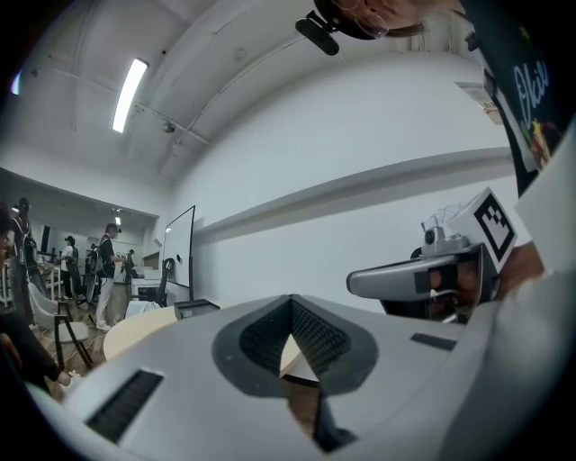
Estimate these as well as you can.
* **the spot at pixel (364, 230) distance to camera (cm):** 77
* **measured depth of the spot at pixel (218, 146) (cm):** 169
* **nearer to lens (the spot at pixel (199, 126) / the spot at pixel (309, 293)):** spot at pixel (309, 293)
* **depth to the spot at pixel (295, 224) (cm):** 102
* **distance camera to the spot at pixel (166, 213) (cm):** 245
